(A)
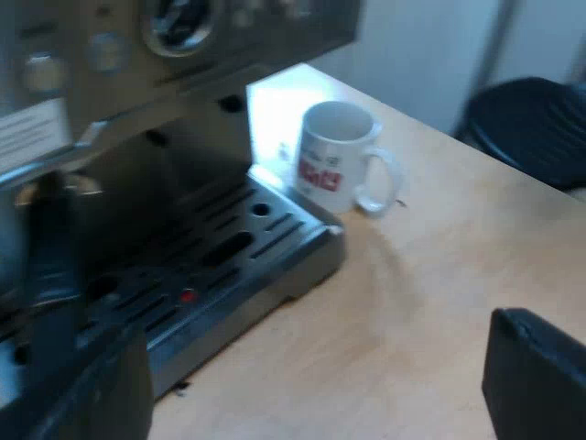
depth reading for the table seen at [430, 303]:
51.7 centimeters
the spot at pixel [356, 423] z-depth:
42.2 centimeters
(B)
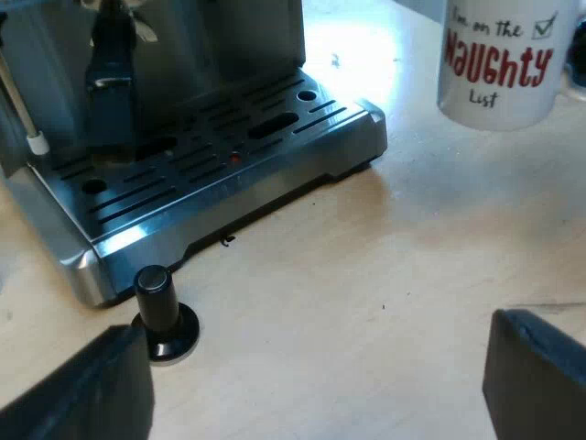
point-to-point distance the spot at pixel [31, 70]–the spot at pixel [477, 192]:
39.6 centimeters
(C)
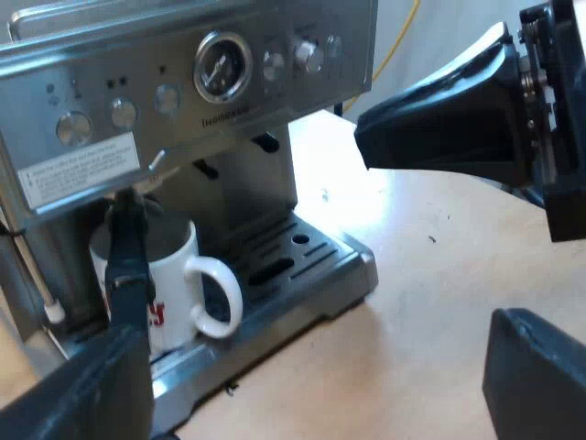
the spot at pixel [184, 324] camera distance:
45.3 centimeters
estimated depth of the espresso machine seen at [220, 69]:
36.1 centimeters
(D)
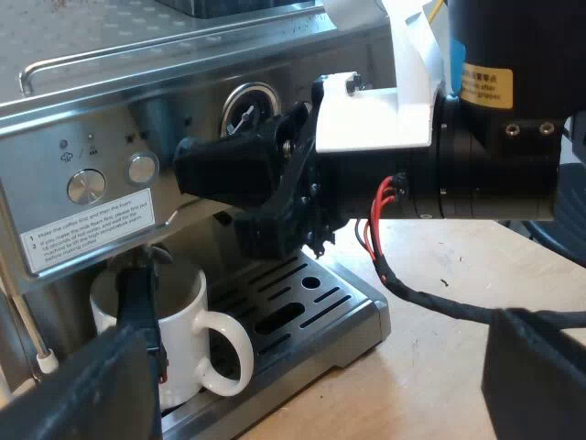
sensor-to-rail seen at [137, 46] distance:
28.7 centimeters
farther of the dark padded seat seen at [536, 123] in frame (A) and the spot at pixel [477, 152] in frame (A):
the dark padded seat seen at [536, 123] in frame (A)
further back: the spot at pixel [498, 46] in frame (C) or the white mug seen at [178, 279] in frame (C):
the white mug seen at [178, 279] in frame (C)
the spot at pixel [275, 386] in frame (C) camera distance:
50.2 centimeters
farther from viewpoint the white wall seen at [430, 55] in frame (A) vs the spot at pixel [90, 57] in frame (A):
the white wall seen at [430, 55] in frame (A)
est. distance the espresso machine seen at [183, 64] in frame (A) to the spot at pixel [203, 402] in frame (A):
25.4 centimeters
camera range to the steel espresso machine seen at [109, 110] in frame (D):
26.4 centimeters
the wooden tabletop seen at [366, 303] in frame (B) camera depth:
43.9 centimeters
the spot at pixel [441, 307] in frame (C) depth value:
58.6 centimeters
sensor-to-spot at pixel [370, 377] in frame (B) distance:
39.3 centimeters
